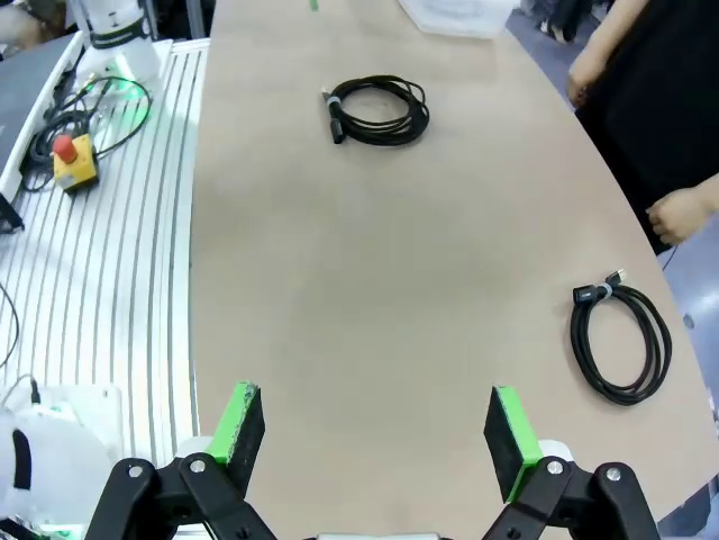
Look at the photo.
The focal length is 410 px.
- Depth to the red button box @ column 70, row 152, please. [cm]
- Looks like 53.7 cm.
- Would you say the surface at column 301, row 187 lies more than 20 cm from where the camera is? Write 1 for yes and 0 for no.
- 1
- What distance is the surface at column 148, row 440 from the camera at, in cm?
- Somewhere near 44.1 cm.
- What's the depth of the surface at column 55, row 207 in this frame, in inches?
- Somewhere near 22.9 in.
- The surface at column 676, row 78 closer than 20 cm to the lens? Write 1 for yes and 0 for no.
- 0
